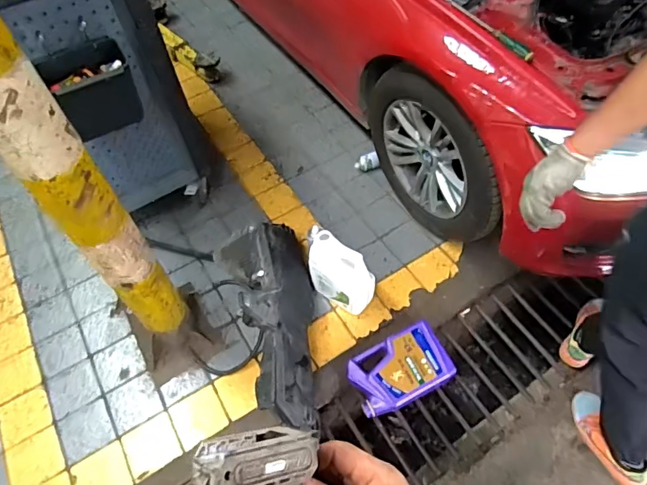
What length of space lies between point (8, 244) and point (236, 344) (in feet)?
3.546

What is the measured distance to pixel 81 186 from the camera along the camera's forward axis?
1047 mm

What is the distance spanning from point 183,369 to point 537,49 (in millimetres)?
1439

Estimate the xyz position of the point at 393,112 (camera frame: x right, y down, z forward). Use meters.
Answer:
(0.247, -0.456, 1.686)

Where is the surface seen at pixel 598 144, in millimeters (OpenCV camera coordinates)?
(423, -152, 730)

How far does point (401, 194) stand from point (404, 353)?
680mm

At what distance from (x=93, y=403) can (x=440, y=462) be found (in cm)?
109.9

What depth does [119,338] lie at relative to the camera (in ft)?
5.542

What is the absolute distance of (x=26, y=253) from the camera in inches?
75.73

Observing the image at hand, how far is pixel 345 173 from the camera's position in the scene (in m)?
2.077

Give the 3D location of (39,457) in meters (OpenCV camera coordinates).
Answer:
(-0.855, 0.648, 1.505)

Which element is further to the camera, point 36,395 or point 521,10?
point 36,395

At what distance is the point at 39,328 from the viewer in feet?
5.734

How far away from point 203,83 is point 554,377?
2.143 metres

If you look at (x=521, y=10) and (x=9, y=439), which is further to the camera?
(x=9, y=439)

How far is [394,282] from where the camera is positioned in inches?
68.42

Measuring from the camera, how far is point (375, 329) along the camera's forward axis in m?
1.650

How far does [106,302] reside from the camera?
5.771 ft

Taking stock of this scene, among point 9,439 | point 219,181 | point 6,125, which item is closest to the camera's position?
point 6,125

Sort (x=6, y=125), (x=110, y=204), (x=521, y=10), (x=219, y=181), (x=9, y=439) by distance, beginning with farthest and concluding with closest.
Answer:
(x=219, y=181), (x=9, y=439), (x=521, y=10), (x=110, y=204), (x=6, y=125)

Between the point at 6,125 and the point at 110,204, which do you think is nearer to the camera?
the point at 6,125

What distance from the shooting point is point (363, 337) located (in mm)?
1629

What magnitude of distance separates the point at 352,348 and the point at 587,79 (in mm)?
1045
